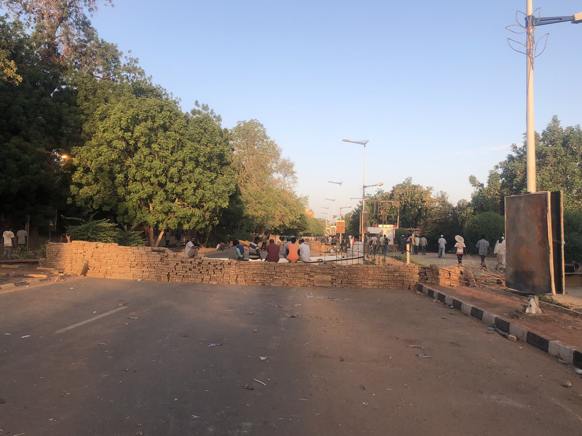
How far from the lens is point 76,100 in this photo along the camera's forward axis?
28.7m

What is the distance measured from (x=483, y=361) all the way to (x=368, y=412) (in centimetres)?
273

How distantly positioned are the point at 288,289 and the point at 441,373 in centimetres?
850

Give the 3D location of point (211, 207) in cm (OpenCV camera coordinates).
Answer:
(-520, -67, 2850)

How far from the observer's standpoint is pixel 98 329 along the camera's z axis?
7.23 meters

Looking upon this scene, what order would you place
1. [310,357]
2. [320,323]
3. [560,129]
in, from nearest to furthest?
[310,357] < [320,323] < [560,129]

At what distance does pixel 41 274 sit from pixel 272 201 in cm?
3224

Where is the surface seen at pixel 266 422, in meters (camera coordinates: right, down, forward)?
(-0.22, 1.82, 3.89)

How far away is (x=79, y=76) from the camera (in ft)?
95.2

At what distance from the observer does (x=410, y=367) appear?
565 cm

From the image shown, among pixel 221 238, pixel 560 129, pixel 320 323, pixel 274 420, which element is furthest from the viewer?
pixel 221 238

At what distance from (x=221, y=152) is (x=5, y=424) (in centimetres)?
3315

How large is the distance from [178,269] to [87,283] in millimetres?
2861

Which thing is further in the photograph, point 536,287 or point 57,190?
point 57,190

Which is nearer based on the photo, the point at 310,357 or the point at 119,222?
the point at 310,357

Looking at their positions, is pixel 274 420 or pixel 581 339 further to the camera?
pixel 581 339

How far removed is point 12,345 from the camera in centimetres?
615

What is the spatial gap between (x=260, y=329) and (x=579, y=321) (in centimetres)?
615

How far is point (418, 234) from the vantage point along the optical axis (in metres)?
46.7

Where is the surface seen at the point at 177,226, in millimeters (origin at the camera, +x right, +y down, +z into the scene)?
(-7153, 519, 27508)

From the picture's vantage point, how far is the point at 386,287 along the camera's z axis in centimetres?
1461

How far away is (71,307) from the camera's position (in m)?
9.19

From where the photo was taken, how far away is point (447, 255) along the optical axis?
38013mm
